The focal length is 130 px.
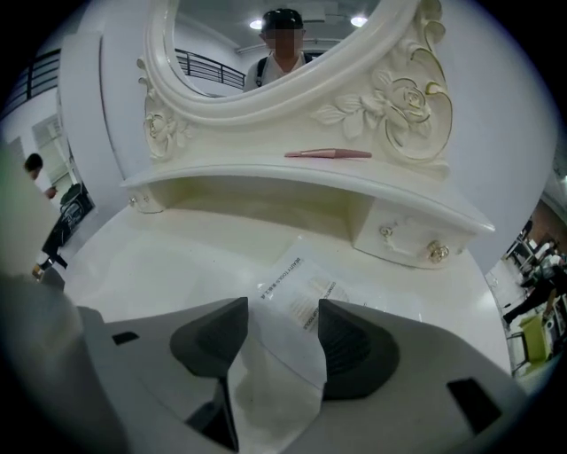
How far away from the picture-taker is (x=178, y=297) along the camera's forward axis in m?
0.112

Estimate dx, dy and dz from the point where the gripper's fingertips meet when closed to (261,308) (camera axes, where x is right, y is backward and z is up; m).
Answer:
(-0.010, -0.001, -0.012)

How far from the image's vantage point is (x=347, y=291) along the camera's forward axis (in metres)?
0.114

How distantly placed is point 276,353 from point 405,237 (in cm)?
16.0

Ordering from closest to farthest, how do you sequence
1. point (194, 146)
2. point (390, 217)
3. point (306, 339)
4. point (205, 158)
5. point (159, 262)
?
point (306, 339)
point (390, 217)
point (159, 262)
point (205, 158)
point (194, 146)

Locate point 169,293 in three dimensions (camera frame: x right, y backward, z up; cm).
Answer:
(-12.2, -11.5, -6.5)

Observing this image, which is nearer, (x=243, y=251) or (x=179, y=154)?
(x=243, y=251)

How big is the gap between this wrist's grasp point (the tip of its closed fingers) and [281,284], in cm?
2.0

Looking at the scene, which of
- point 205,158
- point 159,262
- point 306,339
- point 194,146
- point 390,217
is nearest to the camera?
point 306,339

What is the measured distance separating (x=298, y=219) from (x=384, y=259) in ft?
0.423

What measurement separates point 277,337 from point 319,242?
11.5 cm

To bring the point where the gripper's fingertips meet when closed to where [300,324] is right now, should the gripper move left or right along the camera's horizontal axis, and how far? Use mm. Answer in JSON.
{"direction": "right", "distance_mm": 23}

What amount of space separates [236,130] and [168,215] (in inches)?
8.60

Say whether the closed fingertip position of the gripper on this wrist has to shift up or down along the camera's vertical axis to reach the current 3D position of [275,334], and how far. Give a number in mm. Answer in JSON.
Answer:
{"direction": "down", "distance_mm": 27}

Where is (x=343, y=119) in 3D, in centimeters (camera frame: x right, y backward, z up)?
(8.9, -14.5, 16.2)

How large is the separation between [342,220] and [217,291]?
0.193 meters

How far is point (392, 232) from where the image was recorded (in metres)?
0.115

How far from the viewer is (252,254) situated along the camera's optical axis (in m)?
0.154

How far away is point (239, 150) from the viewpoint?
0.680 ft

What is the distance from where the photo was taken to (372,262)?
13.6cm

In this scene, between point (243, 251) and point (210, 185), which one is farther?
point (210, 185)

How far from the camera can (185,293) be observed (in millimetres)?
116

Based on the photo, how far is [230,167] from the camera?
5.28 inches

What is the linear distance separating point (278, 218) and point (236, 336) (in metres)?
0.163

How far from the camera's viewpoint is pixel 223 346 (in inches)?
2.49

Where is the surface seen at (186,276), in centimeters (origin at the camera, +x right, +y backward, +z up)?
(-10.9, -13.2, -4.9)
